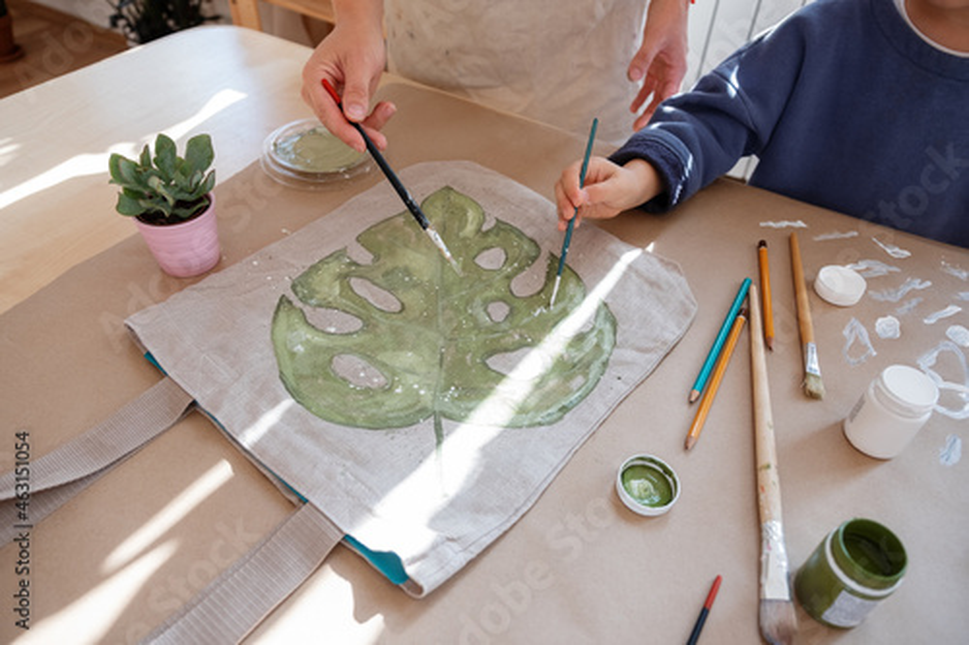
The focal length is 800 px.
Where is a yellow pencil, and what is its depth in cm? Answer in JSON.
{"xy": [716, 380], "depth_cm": 61.4}
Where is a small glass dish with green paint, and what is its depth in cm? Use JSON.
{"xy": [311, 155], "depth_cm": 81.9}
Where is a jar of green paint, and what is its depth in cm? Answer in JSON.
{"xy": [851, 574], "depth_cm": 46.6}
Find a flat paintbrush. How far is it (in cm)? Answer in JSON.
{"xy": [398, 186], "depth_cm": 69.6}
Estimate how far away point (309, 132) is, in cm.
85.6
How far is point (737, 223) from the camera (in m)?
0.761
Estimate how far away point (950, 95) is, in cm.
77.7
